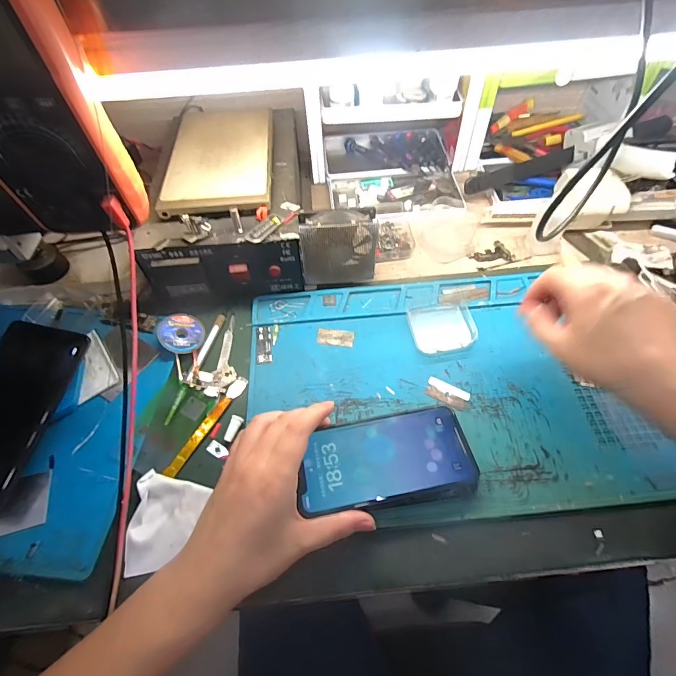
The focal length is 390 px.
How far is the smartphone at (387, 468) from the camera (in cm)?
32.1
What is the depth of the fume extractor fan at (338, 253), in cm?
42.2
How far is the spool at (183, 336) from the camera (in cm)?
40.7
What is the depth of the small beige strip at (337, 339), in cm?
40.6
